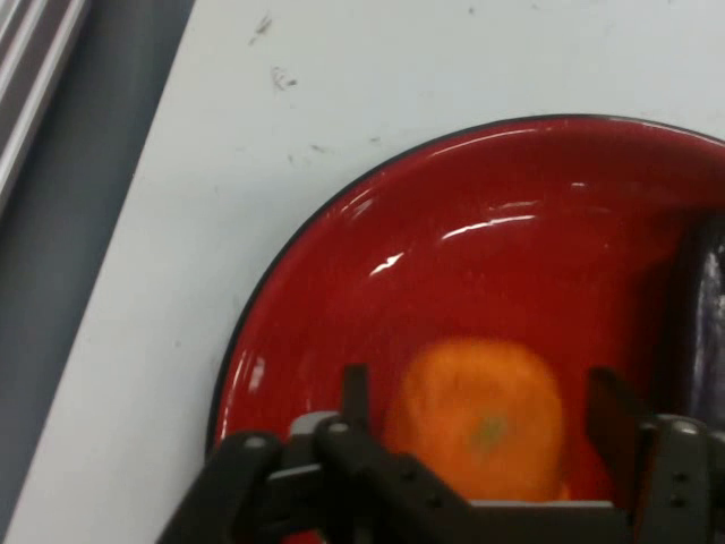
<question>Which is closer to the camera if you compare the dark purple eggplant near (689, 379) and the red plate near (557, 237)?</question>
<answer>the dark purple eggplant</answer>
